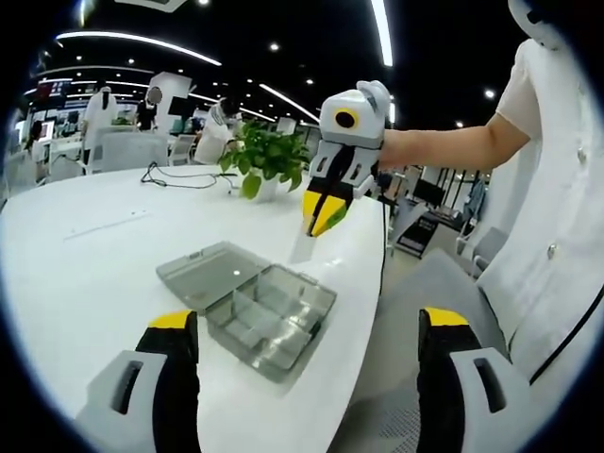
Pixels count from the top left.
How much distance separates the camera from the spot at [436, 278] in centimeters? 27.7
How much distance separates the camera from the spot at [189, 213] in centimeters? 48.9
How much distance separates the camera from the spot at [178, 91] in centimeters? 359.5
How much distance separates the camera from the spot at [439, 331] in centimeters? 7.2
